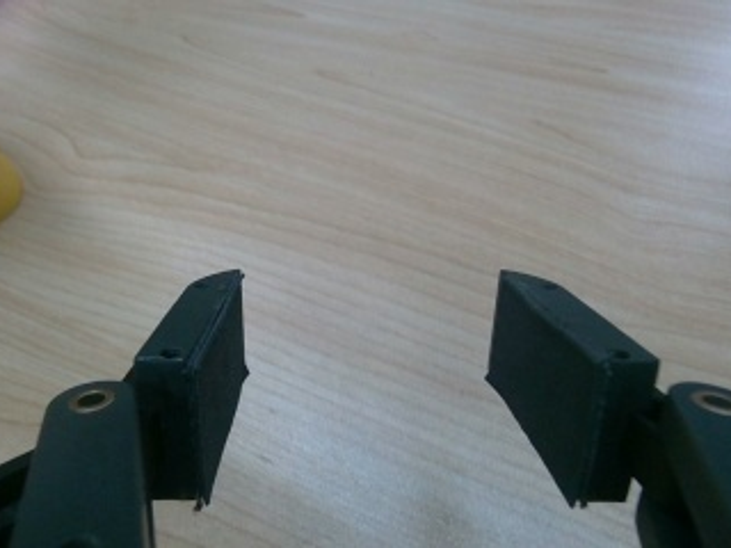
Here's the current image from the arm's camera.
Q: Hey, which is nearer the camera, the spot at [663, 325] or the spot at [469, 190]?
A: the spot at [663, 325]
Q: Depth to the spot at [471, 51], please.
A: about 27.8 cm
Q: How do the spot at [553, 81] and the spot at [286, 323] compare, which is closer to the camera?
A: the spot at [286, 323]
